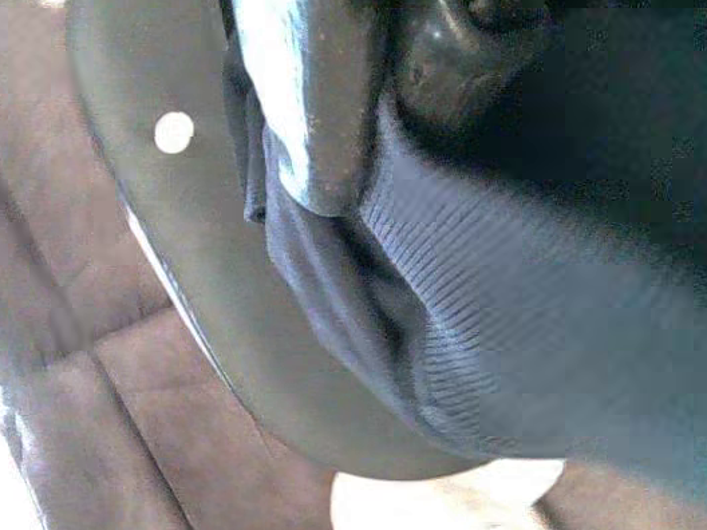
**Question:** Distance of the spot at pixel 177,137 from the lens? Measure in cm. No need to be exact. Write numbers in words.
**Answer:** Twenty-six centimetres

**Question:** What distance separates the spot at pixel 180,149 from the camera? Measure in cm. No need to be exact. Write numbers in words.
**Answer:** Twenty-six centimetres

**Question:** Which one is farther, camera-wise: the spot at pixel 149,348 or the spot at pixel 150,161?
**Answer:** The spot at pixel 149,348

